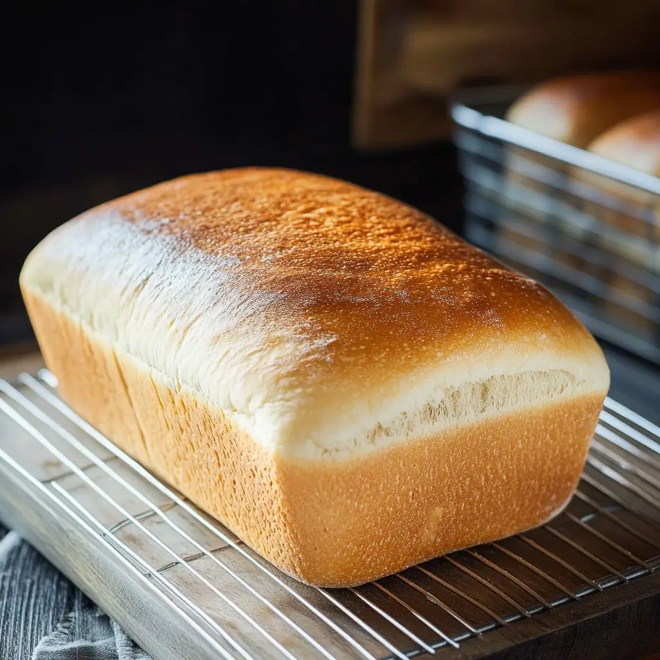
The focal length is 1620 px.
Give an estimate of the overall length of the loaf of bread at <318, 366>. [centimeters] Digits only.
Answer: 21.0
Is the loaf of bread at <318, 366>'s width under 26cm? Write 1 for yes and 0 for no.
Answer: 1
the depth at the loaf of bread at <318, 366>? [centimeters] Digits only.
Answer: 53.5
